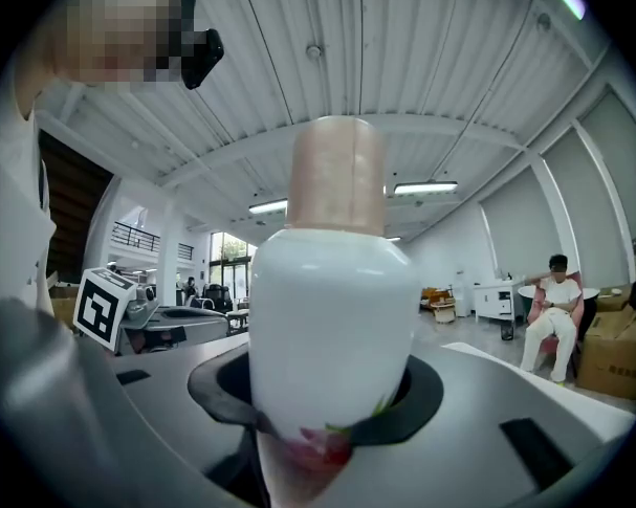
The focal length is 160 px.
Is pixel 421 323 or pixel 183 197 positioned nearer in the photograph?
pixel 183 197

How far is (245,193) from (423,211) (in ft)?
14.513

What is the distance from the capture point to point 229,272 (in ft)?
22.920

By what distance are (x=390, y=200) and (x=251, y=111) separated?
9.512 ft

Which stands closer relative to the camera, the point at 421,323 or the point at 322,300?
the point at 322,300

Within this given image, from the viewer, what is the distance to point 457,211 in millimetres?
3231

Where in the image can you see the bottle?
[332,295]

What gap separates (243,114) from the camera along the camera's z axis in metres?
1.193

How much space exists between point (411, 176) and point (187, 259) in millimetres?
9354

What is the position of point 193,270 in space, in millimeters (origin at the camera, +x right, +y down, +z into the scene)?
(-6229, 878, 6758)

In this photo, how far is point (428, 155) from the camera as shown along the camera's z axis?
1844 mm

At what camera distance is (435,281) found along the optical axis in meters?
4.465

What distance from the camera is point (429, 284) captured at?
190.10 inches

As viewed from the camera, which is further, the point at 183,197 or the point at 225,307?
the point at 225,307

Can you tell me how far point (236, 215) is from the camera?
332.2 cm

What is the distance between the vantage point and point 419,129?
1.241 m

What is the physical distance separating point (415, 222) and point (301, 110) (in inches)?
190.79

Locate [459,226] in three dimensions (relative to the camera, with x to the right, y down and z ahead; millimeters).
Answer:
(3654, -679, 3236)
